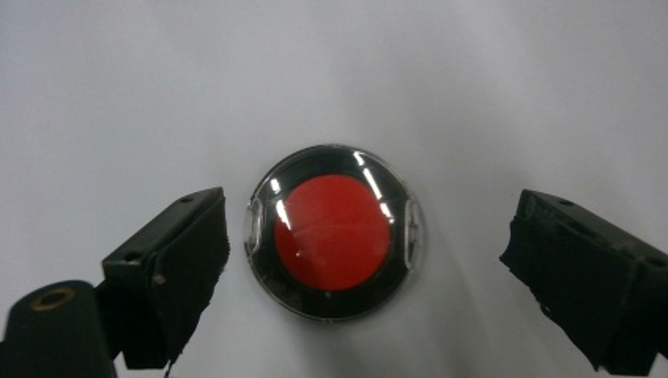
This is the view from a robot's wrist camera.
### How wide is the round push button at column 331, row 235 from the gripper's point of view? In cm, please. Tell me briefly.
About 5.8 cm.

